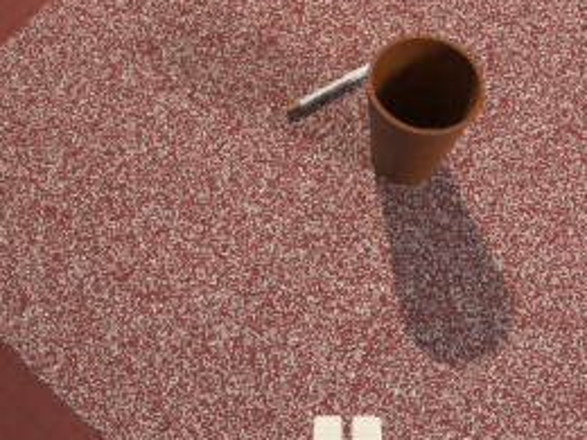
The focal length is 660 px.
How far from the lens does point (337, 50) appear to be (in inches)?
19.94

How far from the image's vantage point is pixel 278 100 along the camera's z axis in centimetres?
49.1

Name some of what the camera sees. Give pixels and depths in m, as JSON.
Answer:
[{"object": "pencil", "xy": [326, 91], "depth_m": 0.485}, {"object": "cup", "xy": [418, 98], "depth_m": 0.446}]

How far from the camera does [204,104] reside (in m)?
0.492

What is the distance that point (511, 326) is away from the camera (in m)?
0.427

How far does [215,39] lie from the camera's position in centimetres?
51.3

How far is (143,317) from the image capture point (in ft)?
1.429
